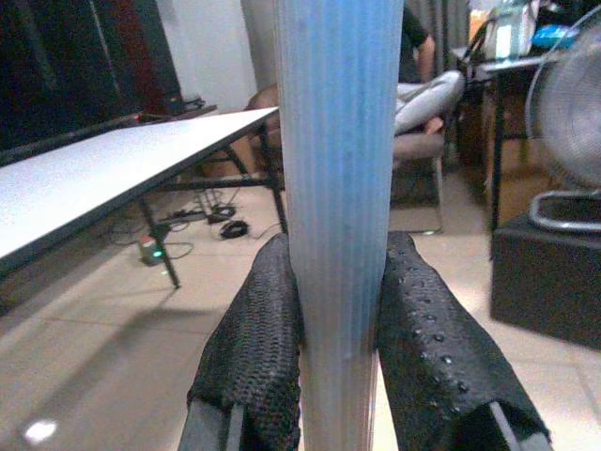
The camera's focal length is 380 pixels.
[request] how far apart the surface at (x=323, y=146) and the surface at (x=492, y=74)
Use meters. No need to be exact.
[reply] 1.42 m
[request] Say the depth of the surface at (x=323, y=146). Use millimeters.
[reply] 65 mm
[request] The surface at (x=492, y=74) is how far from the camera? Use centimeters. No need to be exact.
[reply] 125 cm
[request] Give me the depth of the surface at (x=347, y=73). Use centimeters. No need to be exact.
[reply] 6 cm
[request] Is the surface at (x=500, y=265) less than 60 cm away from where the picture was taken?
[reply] no
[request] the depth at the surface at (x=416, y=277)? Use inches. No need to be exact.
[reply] 3 in
